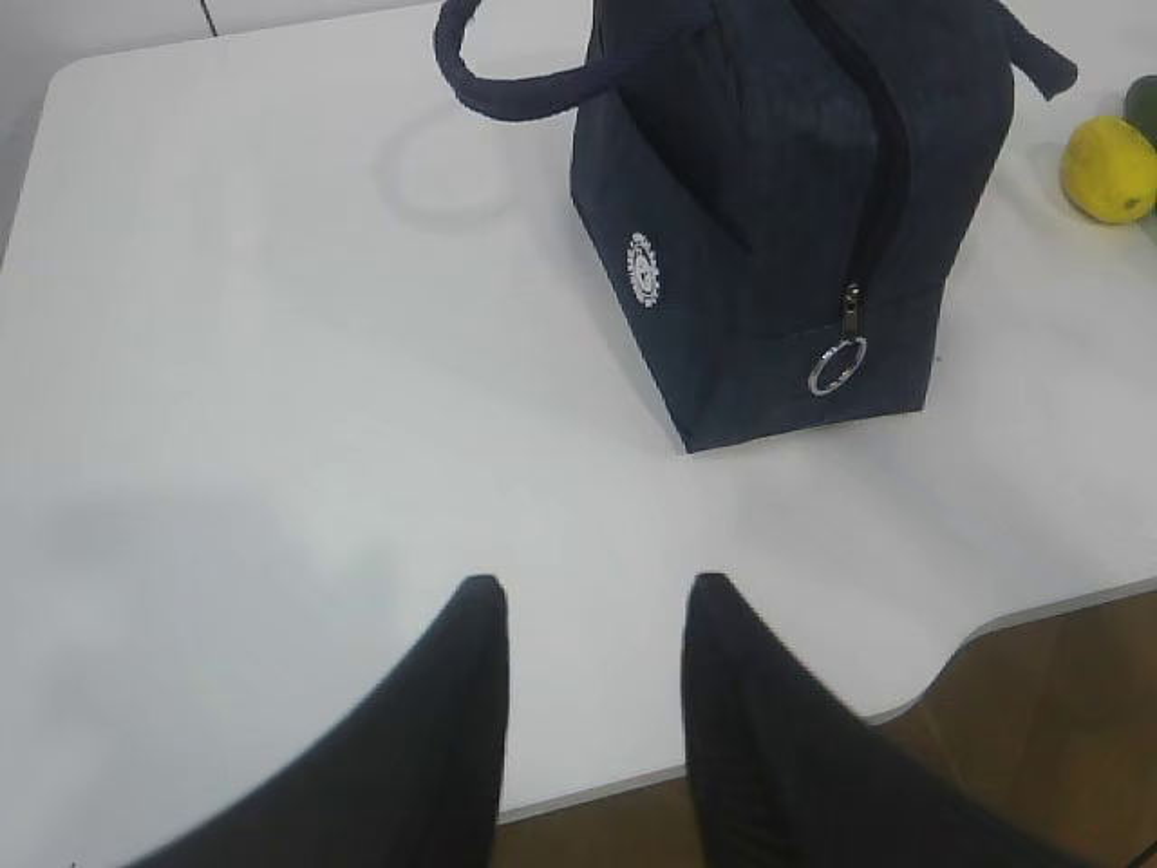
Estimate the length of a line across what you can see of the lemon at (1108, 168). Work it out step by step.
Physical size ≈ 6.5 cm
Edge pixels: (1108, 116), (1108, 225)
Apparent size = 225 - 116 = 109 px
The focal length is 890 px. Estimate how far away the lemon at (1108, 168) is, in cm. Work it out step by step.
Depth = focal length · physical size / apparent size = 890 · 6.5 / 109 = 53.1 cm
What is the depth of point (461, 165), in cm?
55.8
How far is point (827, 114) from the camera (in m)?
0.298
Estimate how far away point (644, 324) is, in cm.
43.0
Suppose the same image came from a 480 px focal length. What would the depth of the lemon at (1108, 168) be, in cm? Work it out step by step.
Depth = focal length · physical size / apparent size = 480 · 6.5 / 109 = 28.6 cm
